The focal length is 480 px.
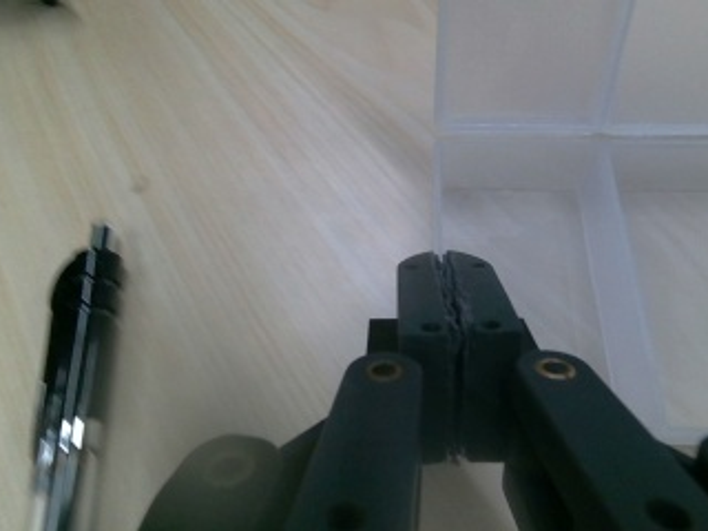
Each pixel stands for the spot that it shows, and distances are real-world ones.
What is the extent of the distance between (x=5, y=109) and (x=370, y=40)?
0.412 feet

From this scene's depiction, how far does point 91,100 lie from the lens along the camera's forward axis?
0.17 metres

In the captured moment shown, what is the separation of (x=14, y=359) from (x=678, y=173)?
0.582 ft

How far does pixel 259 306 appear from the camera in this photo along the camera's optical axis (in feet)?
0.42

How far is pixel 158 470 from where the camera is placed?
0.367 feet

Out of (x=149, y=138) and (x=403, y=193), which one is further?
(x=149, y=138)

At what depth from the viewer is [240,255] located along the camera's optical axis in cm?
13.5

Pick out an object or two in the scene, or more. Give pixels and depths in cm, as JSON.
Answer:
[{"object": "pen", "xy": [78, 377], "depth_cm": 11.5}]

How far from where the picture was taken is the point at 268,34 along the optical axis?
17.7 centimetres

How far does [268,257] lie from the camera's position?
0.439 feet

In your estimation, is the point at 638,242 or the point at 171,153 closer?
the point at 638,242

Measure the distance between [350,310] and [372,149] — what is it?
53 mm

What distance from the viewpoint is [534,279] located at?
12.2 centimetres

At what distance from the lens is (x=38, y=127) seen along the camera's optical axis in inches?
6.54

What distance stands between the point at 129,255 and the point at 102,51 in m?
0.09

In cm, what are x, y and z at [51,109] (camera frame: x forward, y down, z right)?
(17.0, -5.2, -10.0)

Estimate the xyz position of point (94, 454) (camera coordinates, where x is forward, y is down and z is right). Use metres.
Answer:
(0.113, 0.042, -0.058)
